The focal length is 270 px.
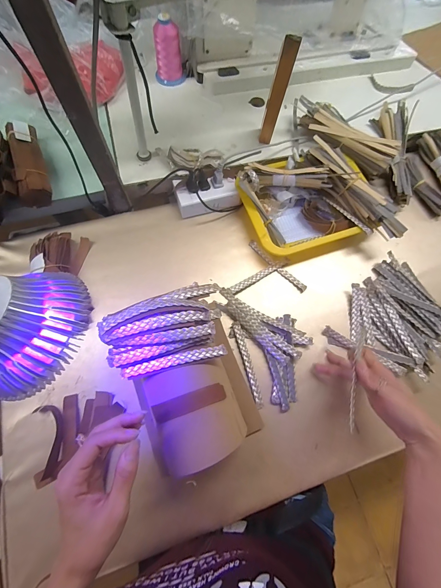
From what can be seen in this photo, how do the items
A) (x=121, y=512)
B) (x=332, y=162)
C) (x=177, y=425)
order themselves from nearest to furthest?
(x=121, y=512) < (x=177, y=425) < (x=332, y=162)

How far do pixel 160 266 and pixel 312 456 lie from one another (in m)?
0.390

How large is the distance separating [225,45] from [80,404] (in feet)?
2.472

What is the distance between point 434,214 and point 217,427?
0.593 metres

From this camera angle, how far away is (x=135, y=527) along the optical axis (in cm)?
36.4

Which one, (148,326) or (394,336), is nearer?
(148,326)

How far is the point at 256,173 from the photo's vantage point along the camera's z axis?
0.478m

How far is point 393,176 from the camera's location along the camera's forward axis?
53.8cm

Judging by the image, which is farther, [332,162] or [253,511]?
[332,162]

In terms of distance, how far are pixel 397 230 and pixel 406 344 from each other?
194mm

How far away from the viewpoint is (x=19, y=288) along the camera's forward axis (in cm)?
16.4

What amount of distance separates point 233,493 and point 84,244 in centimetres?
46.3

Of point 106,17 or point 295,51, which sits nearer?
point 106,17

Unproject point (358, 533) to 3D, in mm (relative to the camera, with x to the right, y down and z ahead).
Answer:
(477, 827, 953)

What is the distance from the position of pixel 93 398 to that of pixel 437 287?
62.2 centimetres

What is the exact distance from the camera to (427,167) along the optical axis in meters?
0.571

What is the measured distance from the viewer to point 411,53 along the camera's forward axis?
2.063ft

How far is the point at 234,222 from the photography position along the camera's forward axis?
522 millimetres

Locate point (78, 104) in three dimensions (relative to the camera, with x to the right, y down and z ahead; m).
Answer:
(-0.176, -0.236, 0.321)

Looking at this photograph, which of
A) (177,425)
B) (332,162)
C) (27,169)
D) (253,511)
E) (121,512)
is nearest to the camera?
(121,512)

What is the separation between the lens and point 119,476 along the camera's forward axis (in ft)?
0.808

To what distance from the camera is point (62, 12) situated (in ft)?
1.752

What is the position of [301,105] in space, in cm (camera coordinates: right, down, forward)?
(16.8, -39.3, 54.0)
